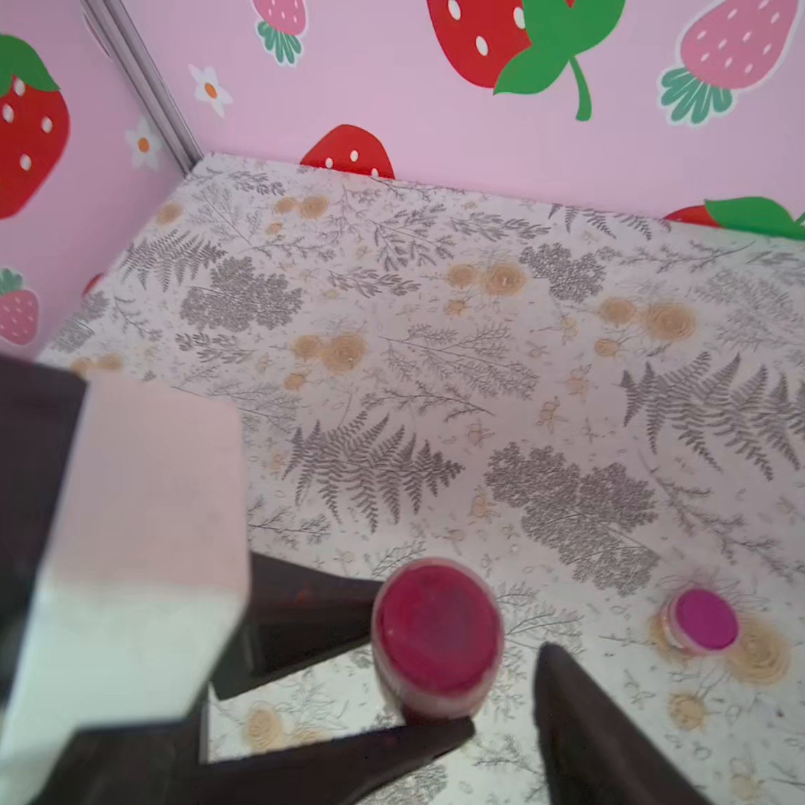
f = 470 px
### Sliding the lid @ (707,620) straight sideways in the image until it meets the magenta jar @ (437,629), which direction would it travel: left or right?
Left.

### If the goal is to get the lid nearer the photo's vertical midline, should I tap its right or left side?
Right.

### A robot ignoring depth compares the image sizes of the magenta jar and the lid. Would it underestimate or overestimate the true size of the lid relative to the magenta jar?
Underestimate.

